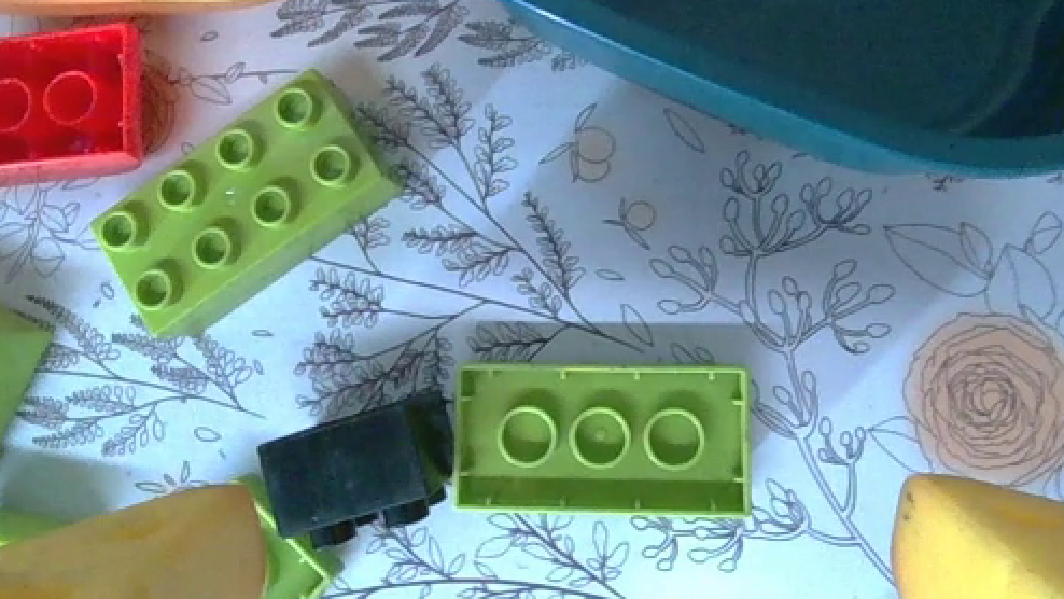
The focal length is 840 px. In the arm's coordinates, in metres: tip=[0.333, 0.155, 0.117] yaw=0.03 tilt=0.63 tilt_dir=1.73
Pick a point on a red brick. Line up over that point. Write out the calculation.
Red brick: pixel (39, 98)
Spot straight below the gripper: (615, 445)
Gap right in the picture ≈ -0.133 m
Gap up in the picture ≈ 0.080 m
Picture right, in the arm's axes = (cos(yaw), sin(yaw)) = (cos(0.03), sin(0.03)) = (1.000, 0.030)
Picture up, in the arm's axes = (-sin(yaw), cos(yaw)) = (-0.030, 1.000)
Move = gap right · picture right + gap up · picture up = -0.133 · (1.000, 0.030) + 0.080 · (-0.030, 1.000) = (-0.135, 0.076) m
New position = tip + move = (0.333, 0.155) + (-0.135, 0.076) = (0.198, 0.231) m
Length of the move = √((-0.135)² + 0.076²) = 0.155 m
Lined up already (within 0.02 m)? 0.155 ≥ 0.02, so no
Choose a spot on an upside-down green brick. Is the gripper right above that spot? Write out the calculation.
Upside-down green brick: pixel (602, 438)
Spot straight below the gripper: (615, 445)
Gap right in the picture ≈ -0.003 m
Gap up in the picture ≈ 0.001 m
Picture right, in the arm's axes = (cos(yaw), sin(yaw)) = (cos(0.03), sin(0.03)) = (1.000, 0.030)
Picture up, in the arm's axes = (-sin(yaw), cos(yaw)) = (-0.030, 1.000)
Move = gap right · picture right + gap up · picture up = -0.003 · (1.000, 0.030) + 0.001 · (-0.030, 1.000) = (-0.003, 0.001) m
New position = tip + move = (0.333, 0.155) + (-0.003, 0.001) = (0.330, 0.156) m
Length of the move = √((-0.003)² + 0.001²) = 0.003 m
Lined up (within 0.02 m)? 0.003 < 0.02, so yes
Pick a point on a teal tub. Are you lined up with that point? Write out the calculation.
Teal tub: pixel (910, 11)
Spot straight below the gripper: (615, 445)
Gap right in the picture ≈ 0.072 m
Gap up in the picture ≈ 0.098 m
Picture right, in the arm's axes = (cos(yaw), sin(yaw)) = (cos(0.03), sin(0.03)) = (1.000, 0.030)
Picture up, in the arm's axes = (-sin(yaw), cos(yaw)) = (-0.030, 1.000)
Move = gap right · picture right + gap up · picture up = 0.072 · (1.000, 0.030) + 0.098 · (-0.030, 1.000) = (0.069, 0.100) m
New position = tip + move = (0.333, 0.155) + (0.069, 0.100) = (0.402, 0.255) m
Length of the move = √(0.069² + 0.100²) = 0.121 m
Lined up (within 0.02 m)? 0.121 ≥ 0.02, so no
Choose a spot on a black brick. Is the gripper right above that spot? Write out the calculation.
Black brick: pixel (352, 472)
Spot straight below the gripper: (615, 445)
Gap right in the picture ≈ -0.052 m
Gap up in the picture ≈ -0.003 m
Picture right, in the arm's axes = (cos(yaw), sin(yaw)) = (cos(0.03), sin(0.03)) = (1.000, 0.030)
Picture up, in the arm's axes = (-sin(yaw), cos(yaw)) = (-0.030, 1.000)
Move = gap right · picture right + gap up · picture up = -0.052 · (1.000, 0.030) + (-0.003) · (-0.030, 1.000) = (-0.052, -0.005) m
New position = tip + move = (0.333, 0.155) + (-0.052, -0.005) = (0.281, 0.150) m
Length of the move = √((-0.052)² + (-0.005)²) = 0.052 m
Lined up (within 0.02 m)? 0.052 ≥ 0.02, so no
